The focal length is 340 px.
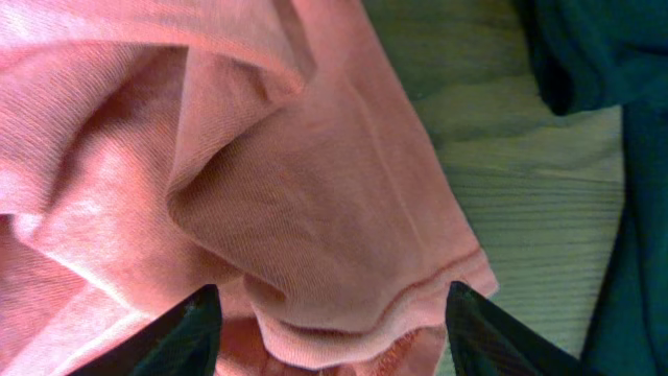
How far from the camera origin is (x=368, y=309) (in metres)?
0.121

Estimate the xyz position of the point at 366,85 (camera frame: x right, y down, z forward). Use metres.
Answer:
(0.014, -0.038, 0.129)

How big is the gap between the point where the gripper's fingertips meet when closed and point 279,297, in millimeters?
21

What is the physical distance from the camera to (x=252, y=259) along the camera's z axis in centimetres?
10.6

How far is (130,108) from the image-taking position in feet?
0.322

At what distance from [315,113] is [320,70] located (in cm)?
1.6

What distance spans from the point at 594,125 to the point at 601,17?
4.9 cm

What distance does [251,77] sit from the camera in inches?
4.20

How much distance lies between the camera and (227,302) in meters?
0.115

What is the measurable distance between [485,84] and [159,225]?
0.457 feet

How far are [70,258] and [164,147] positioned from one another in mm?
41

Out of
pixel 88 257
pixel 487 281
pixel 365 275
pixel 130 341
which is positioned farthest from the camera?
pixel 487 281

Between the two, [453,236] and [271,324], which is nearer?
[271,324]

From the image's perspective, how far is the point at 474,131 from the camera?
0.484 feet

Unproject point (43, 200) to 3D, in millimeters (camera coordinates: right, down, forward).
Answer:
(-77, 4, 89)

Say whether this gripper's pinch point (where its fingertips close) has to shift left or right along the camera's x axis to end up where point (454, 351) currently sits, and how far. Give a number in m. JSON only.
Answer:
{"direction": "right", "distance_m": 0.033}

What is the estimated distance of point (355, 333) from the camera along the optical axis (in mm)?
118

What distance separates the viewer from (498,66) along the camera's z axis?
0.147 m

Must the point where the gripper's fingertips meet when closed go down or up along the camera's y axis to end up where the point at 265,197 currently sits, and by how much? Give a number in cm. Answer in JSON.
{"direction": "up", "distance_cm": 3.1}

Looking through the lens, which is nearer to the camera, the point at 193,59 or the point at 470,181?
the point at 193,59

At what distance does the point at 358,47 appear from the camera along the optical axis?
127 mm

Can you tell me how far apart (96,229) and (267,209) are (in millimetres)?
49

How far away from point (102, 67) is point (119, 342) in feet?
0.280

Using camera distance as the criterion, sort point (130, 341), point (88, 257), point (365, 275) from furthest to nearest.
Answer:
point (365, 275), point (88, 257), point (130, 341)

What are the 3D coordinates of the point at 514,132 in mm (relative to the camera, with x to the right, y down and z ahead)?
(83, -24, 152)

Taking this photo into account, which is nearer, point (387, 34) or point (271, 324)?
point (271, 324)

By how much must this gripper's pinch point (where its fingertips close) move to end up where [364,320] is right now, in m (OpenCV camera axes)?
(0.012, 0.012, 0.025)
